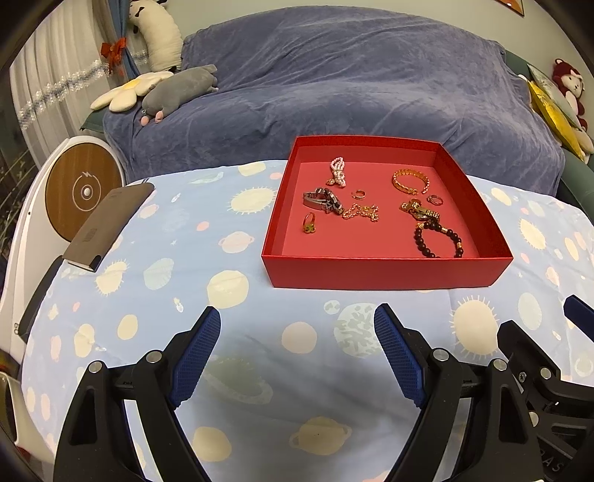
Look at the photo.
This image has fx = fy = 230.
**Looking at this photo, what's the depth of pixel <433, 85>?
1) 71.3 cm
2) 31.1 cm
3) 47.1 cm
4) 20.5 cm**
1)

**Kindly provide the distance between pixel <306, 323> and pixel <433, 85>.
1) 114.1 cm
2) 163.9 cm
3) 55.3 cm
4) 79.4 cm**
1)

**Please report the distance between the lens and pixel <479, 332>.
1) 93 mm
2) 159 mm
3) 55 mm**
2)

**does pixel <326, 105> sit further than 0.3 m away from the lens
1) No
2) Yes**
2)

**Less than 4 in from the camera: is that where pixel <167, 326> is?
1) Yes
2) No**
2)

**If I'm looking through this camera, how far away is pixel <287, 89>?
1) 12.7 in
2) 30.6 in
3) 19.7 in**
2)

